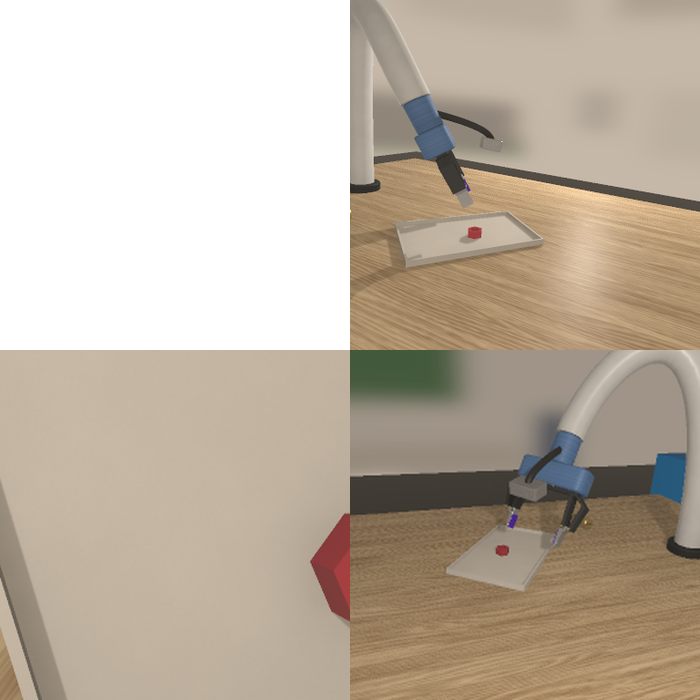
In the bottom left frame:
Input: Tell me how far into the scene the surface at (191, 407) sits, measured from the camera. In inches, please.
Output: About 6.2 inches from the camera.
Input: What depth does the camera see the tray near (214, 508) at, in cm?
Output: About 16.2 centimeters from the camera.
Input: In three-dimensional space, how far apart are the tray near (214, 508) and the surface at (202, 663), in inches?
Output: The distance is about 1.6 inches.
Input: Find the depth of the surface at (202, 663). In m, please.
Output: 0.166 meters from the camera.
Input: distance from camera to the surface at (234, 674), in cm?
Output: The surface at (234, 674) sits about 16.8 centimeters away.
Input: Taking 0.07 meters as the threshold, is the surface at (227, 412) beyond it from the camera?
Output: Yes
